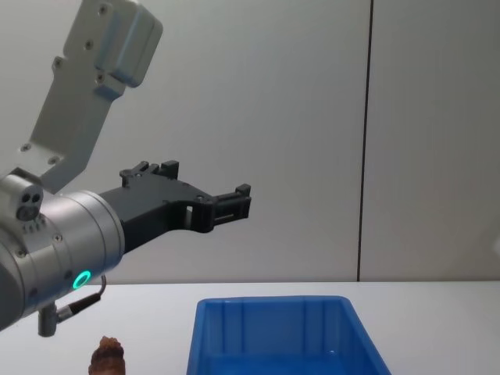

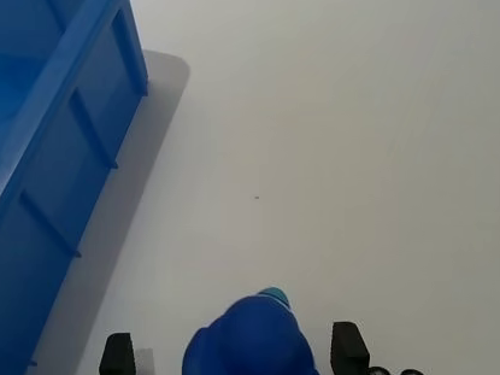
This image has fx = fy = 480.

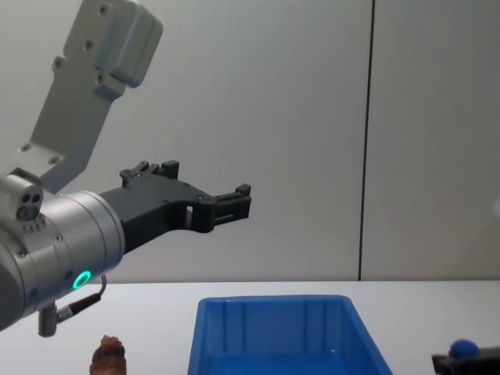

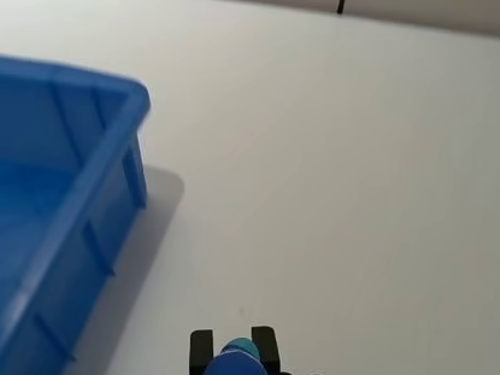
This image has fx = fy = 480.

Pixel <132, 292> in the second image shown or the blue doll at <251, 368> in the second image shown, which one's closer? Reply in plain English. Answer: Comparing how far the blue doll at <251, 368> in the second image shown and pixel <132, 292> in the second image shown are from the camera, the nearer is the blue doll at <251, 368> in the second image shown.
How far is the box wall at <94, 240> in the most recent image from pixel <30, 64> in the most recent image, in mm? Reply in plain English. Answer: distance from the box wall at <94, 240> in the most recent image to pixel <30, 64> in the most recent image is roughly 103 mm
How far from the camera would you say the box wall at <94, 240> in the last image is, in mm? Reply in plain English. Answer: The depth at the box wall at <94, 240> in the last image is 213 mm.
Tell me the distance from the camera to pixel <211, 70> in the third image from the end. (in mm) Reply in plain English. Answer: The estimated depth of pixel <211, 70> in the third image from the end from the camera is 264 mm.
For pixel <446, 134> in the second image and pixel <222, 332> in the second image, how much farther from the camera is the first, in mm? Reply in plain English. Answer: The depth offset of pixel <446, 134> in the second image relative to pixel <222, 332> in the second image is 95 mm.
